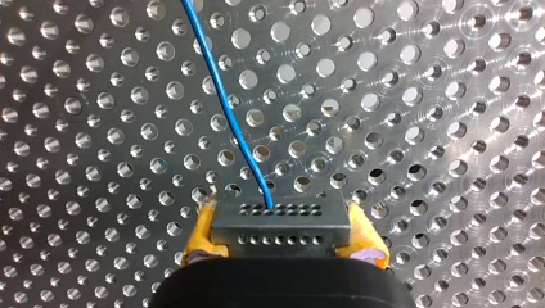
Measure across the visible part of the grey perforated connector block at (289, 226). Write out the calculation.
Real size ≈ 4.0 cm
Edge pixels: (212, 226), (348, 226)
Apparent size = 348 - 212 = 136 px
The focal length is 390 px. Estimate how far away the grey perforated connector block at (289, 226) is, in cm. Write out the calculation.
Depth = focal length · real size / apparent size = 390 · 4.0 / 136 = 11.5 cm
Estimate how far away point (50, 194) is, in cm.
23.6
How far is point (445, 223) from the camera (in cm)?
21.1
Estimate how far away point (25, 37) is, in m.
0.207
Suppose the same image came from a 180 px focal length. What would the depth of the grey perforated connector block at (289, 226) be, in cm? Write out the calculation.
Depth = focal length · real size / apparent size = 180 · 4.0 / 136 = 5.3 cm
